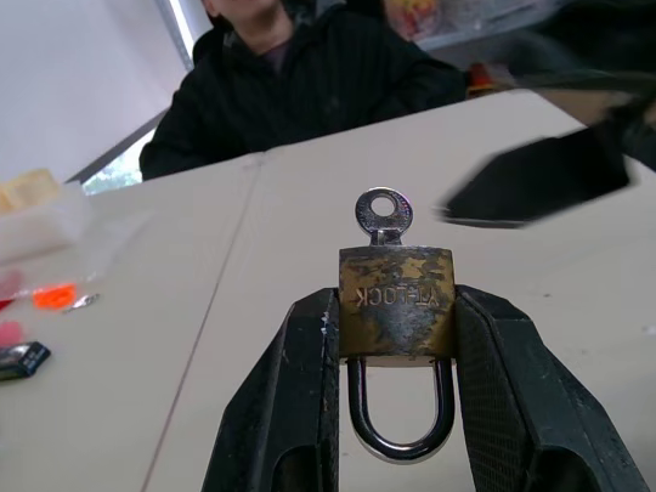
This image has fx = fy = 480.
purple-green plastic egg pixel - not in this picture
farther from lens, the spot at pixel (290,38) or the brass padlock - the spot at pixel (290,38)
lens-to-black jacket seen at (314,82) distance - 880 mm
distance from the spot at pixel (292,58) to the key seen at (383,214) - 844 mm
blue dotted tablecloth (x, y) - can't see any blue dotted tablecloth
